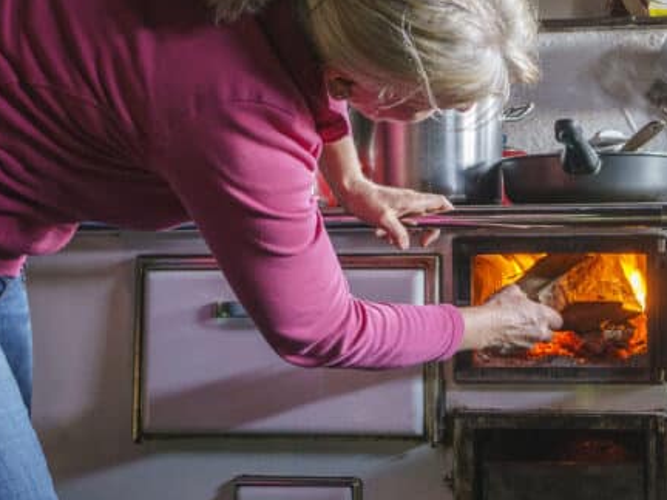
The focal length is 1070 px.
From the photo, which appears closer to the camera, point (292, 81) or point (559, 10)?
point (292, 81)

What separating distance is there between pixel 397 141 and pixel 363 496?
2.28 ft

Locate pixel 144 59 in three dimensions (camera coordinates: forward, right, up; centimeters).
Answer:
(115, -19, 20)

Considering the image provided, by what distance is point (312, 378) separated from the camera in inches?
74.4

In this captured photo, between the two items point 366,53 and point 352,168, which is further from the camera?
point 352,168

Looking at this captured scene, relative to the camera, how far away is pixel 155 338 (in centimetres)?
197

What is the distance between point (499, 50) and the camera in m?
1.13

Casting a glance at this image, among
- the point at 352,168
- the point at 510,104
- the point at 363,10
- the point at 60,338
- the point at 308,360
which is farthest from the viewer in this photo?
the point at 510,104

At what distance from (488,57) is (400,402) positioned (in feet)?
2.86

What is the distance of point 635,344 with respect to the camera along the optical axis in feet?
6.12

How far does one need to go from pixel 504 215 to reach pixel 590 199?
21 centimetres

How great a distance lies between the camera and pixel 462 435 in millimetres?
1832

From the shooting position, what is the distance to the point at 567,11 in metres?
2.85

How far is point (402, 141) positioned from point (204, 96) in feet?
3.40

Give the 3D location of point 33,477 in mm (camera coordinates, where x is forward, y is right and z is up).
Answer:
(1229, -323, -248)

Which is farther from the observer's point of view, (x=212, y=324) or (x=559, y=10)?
(x=559, y=10)

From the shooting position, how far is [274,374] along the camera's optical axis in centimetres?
191

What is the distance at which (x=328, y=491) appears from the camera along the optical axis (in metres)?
1.89

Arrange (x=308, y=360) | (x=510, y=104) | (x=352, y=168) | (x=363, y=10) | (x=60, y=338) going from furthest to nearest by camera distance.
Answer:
(x=510, y=104) > (x=60, y=338) > (x=352, y=168) > (x=308, y=360) > (x=363, y=10)

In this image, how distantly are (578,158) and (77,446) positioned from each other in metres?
1.05

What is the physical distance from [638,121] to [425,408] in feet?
3.85

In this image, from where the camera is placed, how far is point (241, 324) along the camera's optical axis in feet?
6.31

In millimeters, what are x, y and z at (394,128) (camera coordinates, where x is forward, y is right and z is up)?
(2126, 122, 240)
